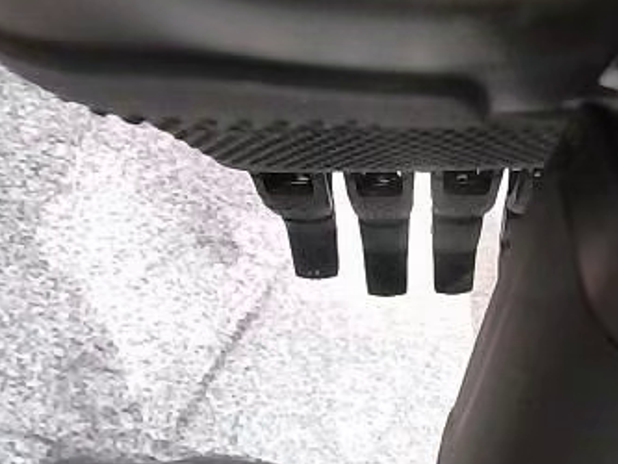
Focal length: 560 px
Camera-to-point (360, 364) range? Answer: 48.7 cm.
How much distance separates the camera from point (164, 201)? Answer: 51.7 cm.
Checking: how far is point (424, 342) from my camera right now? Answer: 50.3 cm.
